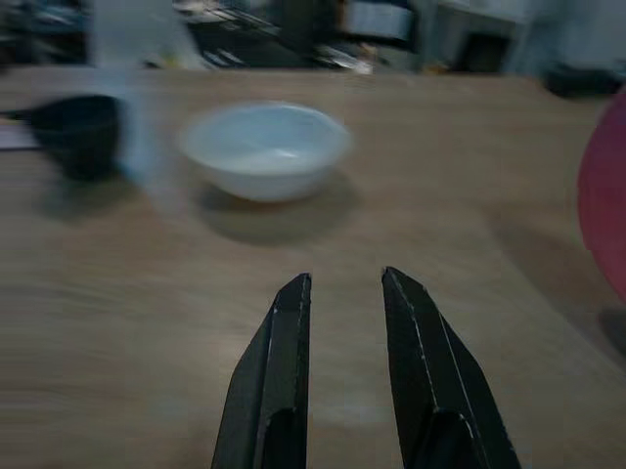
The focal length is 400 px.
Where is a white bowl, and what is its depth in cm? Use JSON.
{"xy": [266, 151], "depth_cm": 40.2}
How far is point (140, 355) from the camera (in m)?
0.22
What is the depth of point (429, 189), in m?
0.37
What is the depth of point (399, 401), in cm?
8.0
